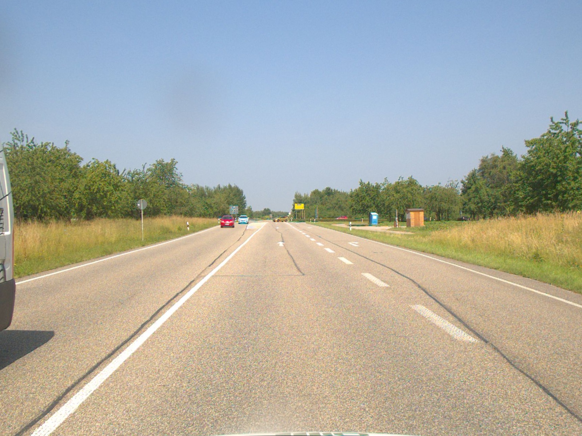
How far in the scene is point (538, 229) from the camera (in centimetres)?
2272

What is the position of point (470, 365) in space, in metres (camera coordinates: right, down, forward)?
(1.91, 1.51, 6.28)

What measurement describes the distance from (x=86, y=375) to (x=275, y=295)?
6.26 meters

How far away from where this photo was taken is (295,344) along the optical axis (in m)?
7.19

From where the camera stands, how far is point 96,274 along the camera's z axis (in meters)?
16.2

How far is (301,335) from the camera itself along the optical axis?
307 inches

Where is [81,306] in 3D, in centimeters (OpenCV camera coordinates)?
(-369, 149, 1035)

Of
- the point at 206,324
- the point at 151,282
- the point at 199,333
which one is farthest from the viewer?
the point at 151,282

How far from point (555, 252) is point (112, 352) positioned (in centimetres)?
1579

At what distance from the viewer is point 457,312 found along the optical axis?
959 centimetres

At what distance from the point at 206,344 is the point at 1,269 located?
2543 mm

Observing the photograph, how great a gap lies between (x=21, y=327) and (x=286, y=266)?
12495 millimetres

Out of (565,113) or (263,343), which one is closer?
(263,343)

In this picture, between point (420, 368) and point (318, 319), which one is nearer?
point (420, 368)

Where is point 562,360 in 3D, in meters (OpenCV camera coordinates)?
(2.96, 1.49, 6.42)

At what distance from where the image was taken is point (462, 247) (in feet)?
86.3

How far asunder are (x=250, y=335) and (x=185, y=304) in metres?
3.08

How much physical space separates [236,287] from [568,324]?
7007mm

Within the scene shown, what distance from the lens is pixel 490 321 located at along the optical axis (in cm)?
880

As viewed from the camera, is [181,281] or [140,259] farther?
[140,259]

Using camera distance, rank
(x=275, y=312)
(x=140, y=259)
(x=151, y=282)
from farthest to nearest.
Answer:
(x=140, y=259)
(x=151, y=282)
(x=275, y=312)

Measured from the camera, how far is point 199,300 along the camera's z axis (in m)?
11.1

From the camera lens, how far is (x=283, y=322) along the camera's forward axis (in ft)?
28.8
